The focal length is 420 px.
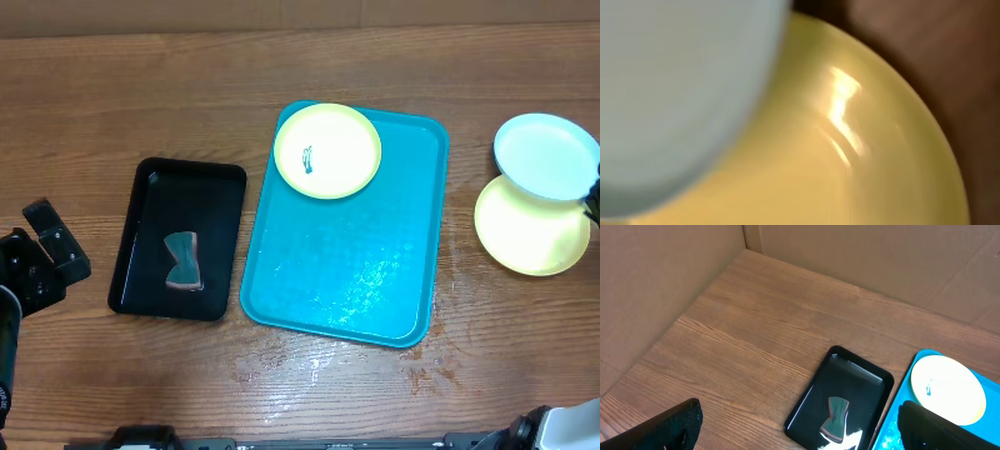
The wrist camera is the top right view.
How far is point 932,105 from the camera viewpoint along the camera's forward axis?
170mm

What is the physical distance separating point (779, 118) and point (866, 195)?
0.050 meters

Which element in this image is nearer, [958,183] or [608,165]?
[958,183]

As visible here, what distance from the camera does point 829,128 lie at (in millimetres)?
181

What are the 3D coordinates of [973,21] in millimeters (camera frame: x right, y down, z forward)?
(60, -32, 162)

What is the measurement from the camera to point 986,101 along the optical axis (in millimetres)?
166

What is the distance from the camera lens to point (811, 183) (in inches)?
7.39

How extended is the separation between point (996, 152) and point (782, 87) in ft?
0.284

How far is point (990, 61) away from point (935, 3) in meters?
0.029

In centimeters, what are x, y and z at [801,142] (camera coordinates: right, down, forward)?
(0.0, 1.3, 18.5)

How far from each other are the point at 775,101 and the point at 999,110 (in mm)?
85

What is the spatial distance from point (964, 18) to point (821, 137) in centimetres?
6.9

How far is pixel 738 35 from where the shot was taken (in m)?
0.179

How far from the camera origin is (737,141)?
192mm

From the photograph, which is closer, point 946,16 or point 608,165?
point 946,16

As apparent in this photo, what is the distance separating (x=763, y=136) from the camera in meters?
0.189

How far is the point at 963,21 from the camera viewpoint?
163 millimetres

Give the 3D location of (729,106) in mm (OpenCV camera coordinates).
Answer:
(-32, -2, 184)

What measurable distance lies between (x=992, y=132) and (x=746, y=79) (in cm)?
9.8

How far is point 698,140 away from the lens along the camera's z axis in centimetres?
19.2

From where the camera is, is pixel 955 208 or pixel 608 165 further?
pixel 608 165
